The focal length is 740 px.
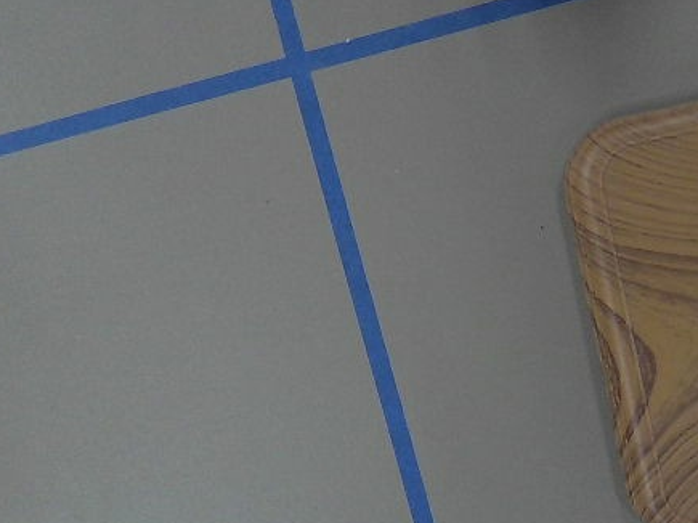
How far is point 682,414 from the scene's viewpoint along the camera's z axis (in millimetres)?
361

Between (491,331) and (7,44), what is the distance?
11.10 inches

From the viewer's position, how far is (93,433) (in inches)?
15.42

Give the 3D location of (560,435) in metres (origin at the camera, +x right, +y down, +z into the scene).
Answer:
(0.109, 0.090, 0.379)

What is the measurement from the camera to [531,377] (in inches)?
14.89

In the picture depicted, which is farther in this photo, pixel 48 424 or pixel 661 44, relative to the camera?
pixel 48 424

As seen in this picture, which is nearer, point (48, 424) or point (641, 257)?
point (641, 257)

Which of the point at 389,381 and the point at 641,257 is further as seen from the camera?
the point at 389,381

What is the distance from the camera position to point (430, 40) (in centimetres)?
36.9

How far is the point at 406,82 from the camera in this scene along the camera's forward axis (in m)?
0.371

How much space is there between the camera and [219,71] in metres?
0.375

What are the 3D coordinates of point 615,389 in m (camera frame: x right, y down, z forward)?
(0.133, 0.064, 0.366)

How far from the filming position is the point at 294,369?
384mm

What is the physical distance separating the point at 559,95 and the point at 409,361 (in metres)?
0.154

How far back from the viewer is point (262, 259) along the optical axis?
1.250 feet

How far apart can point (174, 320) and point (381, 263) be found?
0.358ft

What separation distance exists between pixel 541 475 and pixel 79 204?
0.273 metres

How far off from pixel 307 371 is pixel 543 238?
5.44 inches

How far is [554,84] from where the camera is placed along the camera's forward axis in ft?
1.204

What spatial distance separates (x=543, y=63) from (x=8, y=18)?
26.6 centimetres

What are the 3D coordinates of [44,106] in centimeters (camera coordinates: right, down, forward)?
(-15.2, -7.7, 38.1)
